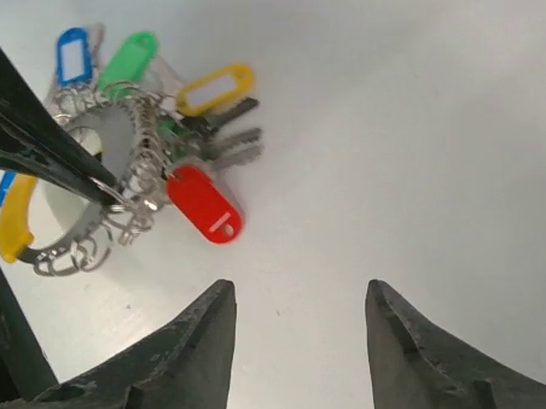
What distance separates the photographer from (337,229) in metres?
0.271

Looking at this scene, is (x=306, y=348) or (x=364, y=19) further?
(x=364, y=19)

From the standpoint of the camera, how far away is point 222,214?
272 millimetres

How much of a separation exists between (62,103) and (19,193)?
0.054 meters

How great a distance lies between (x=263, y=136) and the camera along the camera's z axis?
298 millimetres

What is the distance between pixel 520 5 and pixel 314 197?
15.7 centimetres

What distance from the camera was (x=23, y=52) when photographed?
0.360 meters

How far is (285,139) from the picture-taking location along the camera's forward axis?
0.966ft

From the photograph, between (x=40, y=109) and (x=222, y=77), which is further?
(x=222, y=77)

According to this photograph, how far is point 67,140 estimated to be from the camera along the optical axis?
0.680 feet

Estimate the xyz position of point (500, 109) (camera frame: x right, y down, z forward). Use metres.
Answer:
(0.121, -0.050, 0.269)

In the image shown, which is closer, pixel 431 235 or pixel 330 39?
pixel 431 235

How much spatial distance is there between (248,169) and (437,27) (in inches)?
5.28

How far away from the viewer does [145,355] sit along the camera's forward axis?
91 millimetres

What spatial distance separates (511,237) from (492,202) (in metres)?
0.020

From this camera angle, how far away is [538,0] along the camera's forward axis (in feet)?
0.929

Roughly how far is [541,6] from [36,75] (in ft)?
1.020

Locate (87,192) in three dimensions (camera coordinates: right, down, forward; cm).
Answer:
(-7.6, -0.5, 22.0)

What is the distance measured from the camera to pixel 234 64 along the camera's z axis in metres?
0.317

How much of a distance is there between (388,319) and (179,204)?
7.06 inches

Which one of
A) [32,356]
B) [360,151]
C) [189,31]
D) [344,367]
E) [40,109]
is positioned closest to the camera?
[40,109]

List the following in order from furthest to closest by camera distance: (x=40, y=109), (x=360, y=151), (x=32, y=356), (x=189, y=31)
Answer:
1. (x=189, y=31)
2. (x=32, y=356)
3. (x=360, y=151)
4. (x=40, y=109)

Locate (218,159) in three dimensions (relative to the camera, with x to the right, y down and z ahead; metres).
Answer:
(-0.031, -0.025, 0.300)
